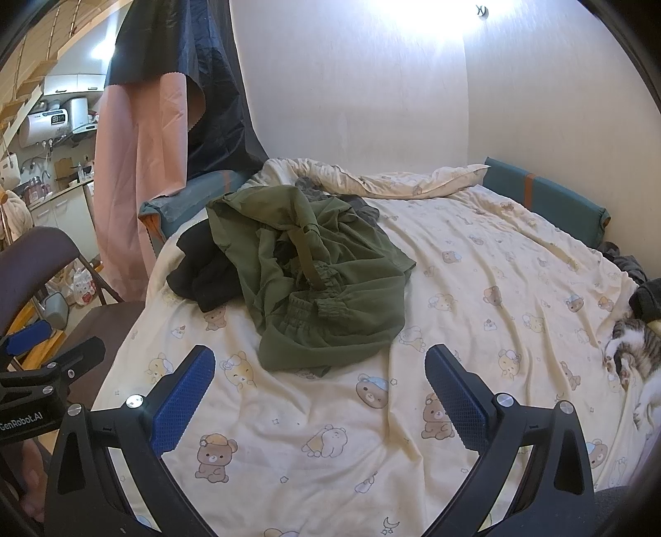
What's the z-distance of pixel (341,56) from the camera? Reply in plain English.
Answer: Roughly 118.3 cm.
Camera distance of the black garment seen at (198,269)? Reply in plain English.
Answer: The depth is 47.2 cm.
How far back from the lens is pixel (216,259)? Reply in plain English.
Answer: The camera is 46.0 cm from pixel (216,259).
